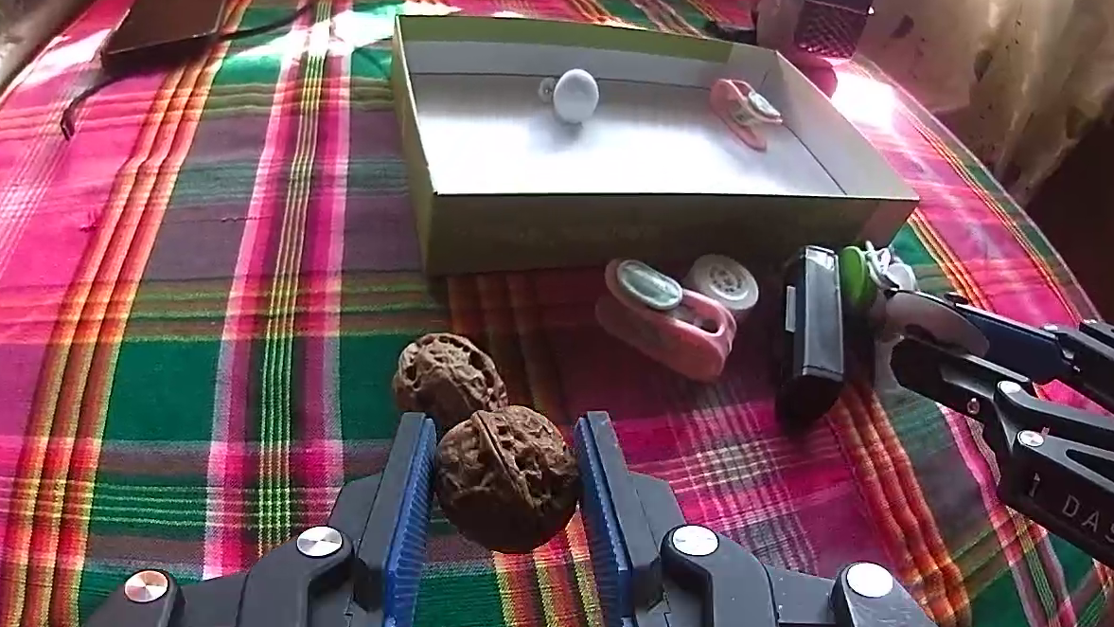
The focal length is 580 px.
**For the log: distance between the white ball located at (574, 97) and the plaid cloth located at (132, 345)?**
218mm

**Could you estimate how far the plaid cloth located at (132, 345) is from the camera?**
163mm

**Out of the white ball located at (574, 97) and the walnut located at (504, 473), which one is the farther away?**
the white ball

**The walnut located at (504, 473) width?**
27mm

